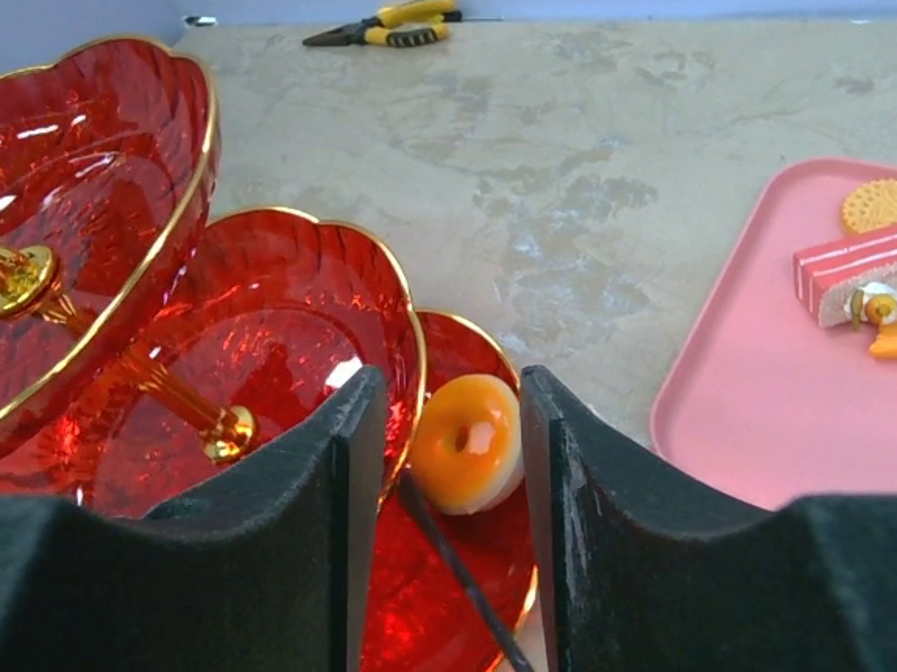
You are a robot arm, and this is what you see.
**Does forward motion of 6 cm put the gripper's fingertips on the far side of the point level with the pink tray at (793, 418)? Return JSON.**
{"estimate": false}

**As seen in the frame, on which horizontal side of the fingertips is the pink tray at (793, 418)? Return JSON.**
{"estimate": "right"}

